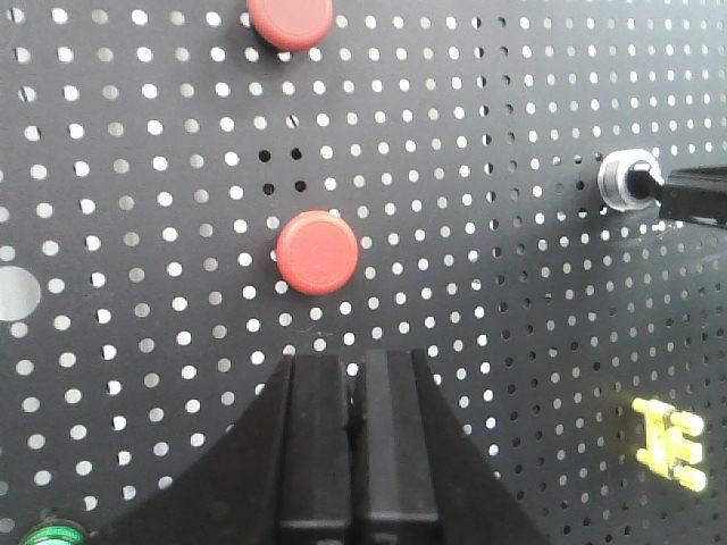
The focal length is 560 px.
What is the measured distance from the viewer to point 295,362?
0.108m

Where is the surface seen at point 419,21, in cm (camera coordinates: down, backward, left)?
(-11.4, -28.1, -3.5)

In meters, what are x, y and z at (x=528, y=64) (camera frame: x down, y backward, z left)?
(-0.100, -0.305, -0.097)

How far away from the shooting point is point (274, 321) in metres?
0.263

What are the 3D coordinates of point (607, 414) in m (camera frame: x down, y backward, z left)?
(0.102, -0.345, -0.157)

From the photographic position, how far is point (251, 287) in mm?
260

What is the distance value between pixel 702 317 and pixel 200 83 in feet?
1.149

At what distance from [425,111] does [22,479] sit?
243mm

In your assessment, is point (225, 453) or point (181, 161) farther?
point (181, 161)

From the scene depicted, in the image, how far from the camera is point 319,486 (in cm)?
7.8

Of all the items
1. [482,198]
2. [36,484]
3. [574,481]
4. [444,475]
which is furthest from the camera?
[574,481]

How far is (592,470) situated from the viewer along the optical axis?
34.3 centimetres

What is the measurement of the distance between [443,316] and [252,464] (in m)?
0.231

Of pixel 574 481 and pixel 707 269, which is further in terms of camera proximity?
pixel 707 269

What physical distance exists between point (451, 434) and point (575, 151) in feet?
0.895

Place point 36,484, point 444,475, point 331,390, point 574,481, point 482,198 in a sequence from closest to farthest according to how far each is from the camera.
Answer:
1. point 444,475
2. point 331,390
3. point 36,484
4. point 482,198
5. point 574,481

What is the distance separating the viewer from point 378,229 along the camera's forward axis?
279 mm

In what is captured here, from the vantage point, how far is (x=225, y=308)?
0.834 ft

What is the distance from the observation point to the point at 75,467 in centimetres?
23.4

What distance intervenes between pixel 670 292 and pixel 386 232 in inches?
8.23

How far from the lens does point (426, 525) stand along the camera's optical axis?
0.226 feet

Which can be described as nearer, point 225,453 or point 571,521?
point 225,453

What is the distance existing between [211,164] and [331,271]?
7.2 centimetres
